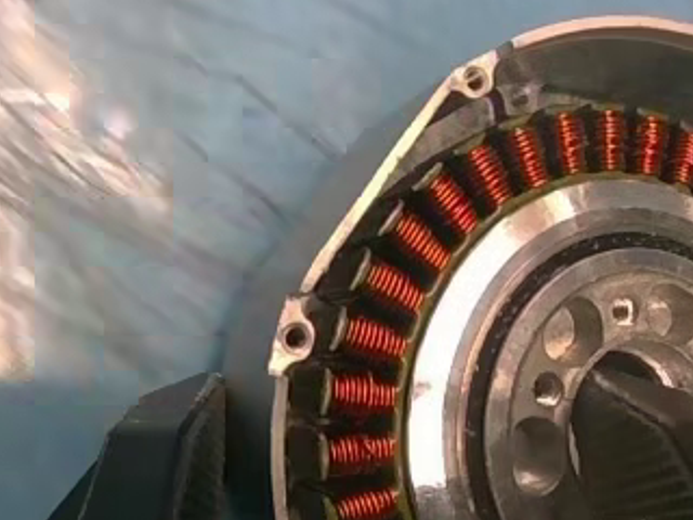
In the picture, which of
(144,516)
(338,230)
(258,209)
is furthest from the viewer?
(258,209)

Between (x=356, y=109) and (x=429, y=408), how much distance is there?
0.149 ft

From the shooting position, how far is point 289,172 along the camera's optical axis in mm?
118

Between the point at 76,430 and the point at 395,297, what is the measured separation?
0.041 metres

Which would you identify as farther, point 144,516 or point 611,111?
point 611,111

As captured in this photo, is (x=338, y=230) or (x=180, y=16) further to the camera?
(x=180, y=16)

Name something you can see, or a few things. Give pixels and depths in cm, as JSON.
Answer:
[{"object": "spoked rotor", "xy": [531, 456], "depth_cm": 10.6}]

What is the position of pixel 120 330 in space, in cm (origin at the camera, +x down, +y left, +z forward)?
(0.9, 2.8, 10.5)

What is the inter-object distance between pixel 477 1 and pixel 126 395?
80mm

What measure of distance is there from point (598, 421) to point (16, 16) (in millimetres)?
86

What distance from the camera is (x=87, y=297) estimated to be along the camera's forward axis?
4.11 inches

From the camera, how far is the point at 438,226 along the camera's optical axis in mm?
106

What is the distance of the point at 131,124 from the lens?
0.111m

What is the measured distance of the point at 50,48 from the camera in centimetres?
10.8

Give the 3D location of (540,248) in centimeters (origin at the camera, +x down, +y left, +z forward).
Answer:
(-0.1, -2.4, 11.0)

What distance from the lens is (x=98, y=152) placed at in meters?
0.108

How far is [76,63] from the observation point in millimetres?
109

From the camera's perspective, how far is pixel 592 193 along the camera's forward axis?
0.114 m
